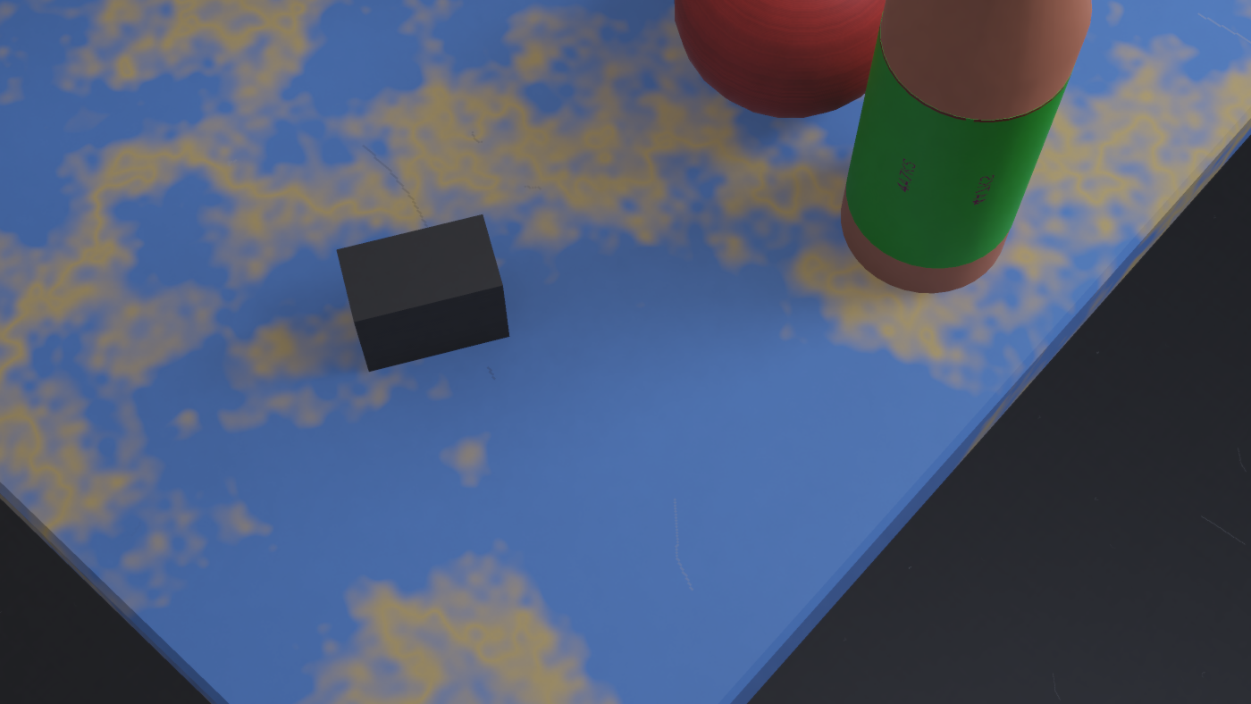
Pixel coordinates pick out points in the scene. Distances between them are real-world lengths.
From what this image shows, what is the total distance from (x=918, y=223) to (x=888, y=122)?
0.122 ft

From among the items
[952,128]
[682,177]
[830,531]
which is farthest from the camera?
[682,177]

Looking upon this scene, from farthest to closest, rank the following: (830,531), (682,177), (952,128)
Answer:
(682,177) > (830,531) > (952,128)

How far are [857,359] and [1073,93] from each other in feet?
0.360

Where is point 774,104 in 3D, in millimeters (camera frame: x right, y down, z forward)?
(41, -68, 506)

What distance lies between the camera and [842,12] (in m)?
0.487

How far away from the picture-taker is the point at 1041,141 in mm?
456

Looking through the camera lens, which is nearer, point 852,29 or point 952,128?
point 952,128

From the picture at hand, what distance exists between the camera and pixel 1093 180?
20.75 inches

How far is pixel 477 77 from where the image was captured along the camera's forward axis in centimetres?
54.2

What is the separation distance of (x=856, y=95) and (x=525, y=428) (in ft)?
0.427

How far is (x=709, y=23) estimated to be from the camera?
49.6cm

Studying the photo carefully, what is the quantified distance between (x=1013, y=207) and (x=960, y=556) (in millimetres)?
1011

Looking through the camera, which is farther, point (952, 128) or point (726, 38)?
point (726, 38)

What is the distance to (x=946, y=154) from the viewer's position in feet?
1.463

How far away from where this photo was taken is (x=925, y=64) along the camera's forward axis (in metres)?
0.421

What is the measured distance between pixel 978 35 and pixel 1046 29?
15 millimetres

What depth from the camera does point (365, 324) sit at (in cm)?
47.6

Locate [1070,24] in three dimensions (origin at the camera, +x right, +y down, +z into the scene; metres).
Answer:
(0.100, -0.074, 0.413)

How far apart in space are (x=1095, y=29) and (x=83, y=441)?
0.315m

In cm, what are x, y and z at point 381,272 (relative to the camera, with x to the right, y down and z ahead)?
(-6.4, -2.1, 47.9)

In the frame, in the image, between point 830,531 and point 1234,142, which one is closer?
point 830,531

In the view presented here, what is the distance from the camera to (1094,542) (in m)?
1.466
